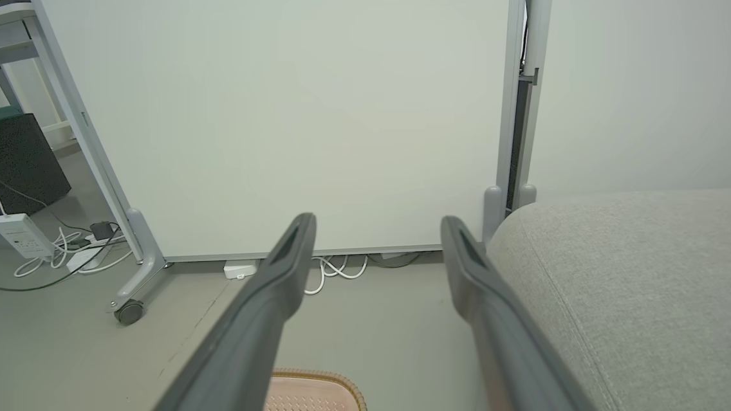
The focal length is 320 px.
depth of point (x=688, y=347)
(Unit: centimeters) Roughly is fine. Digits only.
21

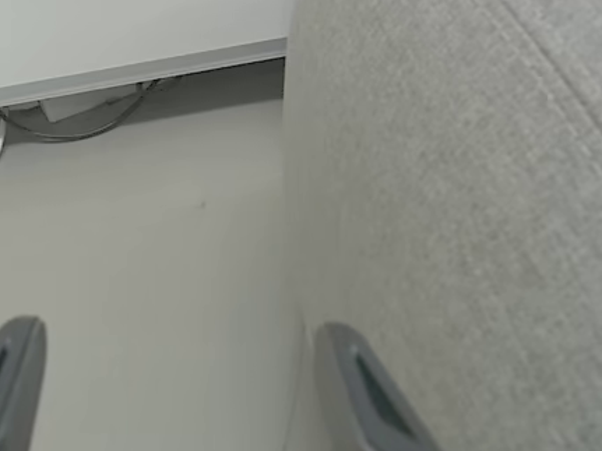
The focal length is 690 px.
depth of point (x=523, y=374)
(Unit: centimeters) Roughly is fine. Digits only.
14

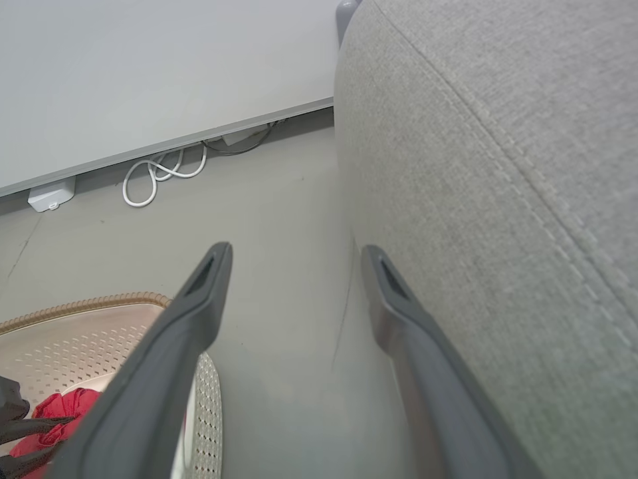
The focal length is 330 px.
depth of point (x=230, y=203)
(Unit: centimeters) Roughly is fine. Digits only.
62

